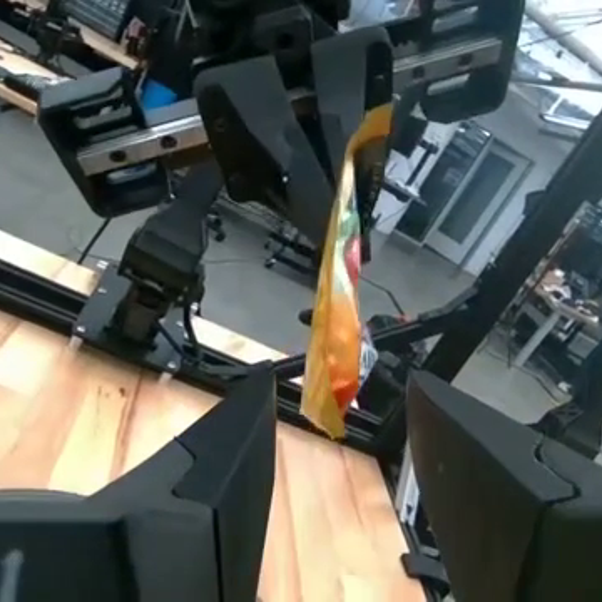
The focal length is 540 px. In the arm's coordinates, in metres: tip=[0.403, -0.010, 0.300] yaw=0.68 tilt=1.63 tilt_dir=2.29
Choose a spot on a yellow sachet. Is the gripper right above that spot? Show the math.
Yellow sachet: pixel (338, 286)
Going straight down, the gripper lands at: (345, 400)
Offset right in the image ≈ -0.012 m
Offset up in the image ≈ 0.007 m
Image right, in the arm's axes = (cos(yaw), sin(yaw)) = (cos(0.68), sin(0.68)) = (0.778, 0.629)
Image up, in the arm's axes = (-sin(yaw), cos(yaw)) = (-0.629, 0.778)
Move = offset right × image right + offset up × image up = -0.012 × (0.778, 0.629) + 0.007 × (-0.629, 0.778) = (-0.014, -0.002) m
New position = tip + move = (0.403, -0.010) + (-0.014, -0.002) = (0.389, -0.012) m
Distance to move = √((-0.014)² + (-0.002)²) = 0.014 m
Lined up (within 0.02 m)? 0.014 < 0.02, so yes
